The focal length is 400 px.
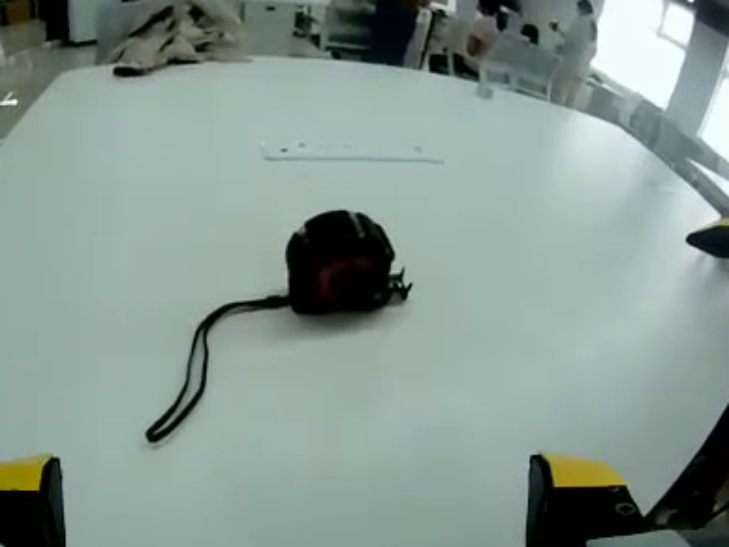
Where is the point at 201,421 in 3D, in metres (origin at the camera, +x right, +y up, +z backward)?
(-0.110, -0.104, -0.248)

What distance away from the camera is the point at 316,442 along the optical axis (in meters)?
0.26

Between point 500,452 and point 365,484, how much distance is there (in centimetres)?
11.4

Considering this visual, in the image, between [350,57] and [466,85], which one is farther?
[350,57]

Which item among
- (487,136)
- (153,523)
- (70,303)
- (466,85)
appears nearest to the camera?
(153,523)

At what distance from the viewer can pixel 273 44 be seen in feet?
8.99

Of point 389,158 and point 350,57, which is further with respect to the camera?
point 350,57

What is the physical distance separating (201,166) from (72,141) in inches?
9.52

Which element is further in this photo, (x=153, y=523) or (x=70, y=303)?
(x=70, y=303)

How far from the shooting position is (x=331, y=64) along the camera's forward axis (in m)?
1.00

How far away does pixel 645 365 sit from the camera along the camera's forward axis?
0.40 m

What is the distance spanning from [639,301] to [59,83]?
1.21 metres

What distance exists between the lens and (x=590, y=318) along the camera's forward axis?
0.43m

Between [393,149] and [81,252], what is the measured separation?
1.594ft

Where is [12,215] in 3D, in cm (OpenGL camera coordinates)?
(-41.1, 6.9, -33.3)

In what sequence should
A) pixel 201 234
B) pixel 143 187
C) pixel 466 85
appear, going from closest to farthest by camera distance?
pixel 201 234, pixel 143 187, pixel 466 85

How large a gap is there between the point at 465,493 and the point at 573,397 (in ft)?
0.52

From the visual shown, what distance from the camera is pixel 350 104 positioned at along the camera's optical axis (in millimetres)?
761

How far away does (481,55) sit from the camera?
2.70m

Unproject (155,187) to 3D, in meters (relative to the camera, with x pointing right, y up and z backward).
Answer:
(-0.249, 0.104, -0.426)

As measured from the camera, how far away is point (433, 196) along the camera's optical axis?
54.5cm

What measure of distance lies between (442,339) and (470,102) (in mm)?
876

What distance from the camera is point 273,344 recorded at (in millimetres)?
310
